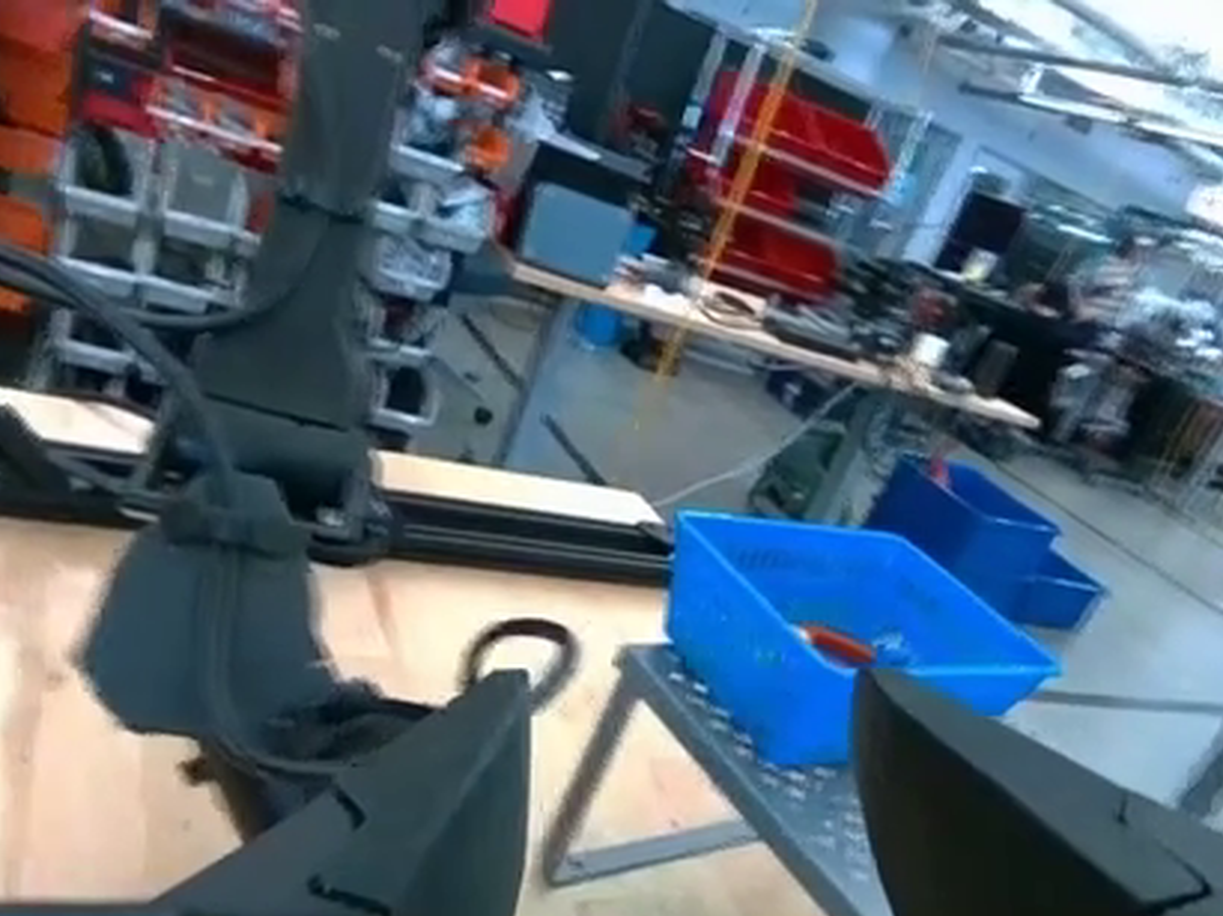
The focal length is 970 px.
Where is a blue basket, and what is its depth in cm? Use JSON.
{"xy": [932, 622], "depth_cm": 48.0}
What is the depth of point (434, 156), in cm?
205.9
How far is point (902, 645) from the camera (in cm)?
48.9
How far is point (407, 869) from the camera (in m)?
0.06
